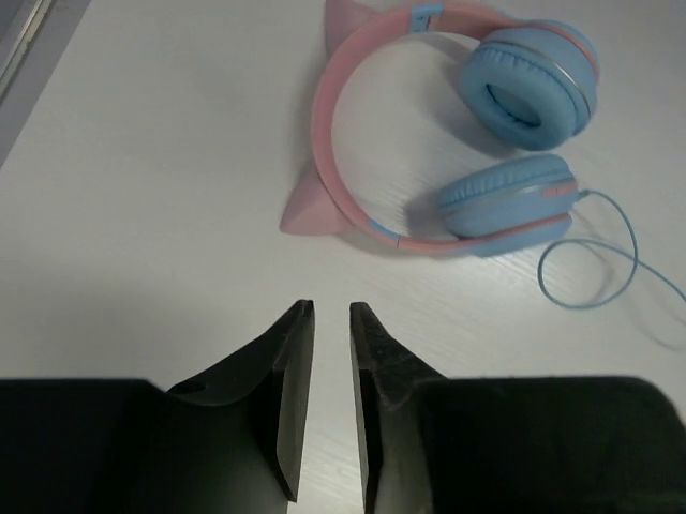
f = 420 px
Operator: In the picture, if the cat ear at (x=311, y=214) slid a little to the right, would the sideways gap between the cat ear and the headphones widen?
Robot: No.
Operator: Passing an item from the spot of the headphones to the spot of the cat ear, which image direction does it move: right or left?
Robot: Left.
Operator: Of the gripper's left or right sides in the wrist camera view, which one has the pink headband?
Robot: Right.
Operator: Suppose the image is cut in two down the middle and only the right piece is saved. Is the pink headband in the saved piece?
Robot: Yes.
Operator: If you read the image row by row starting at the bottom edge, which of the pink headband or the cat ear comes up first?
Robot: The cat ear.
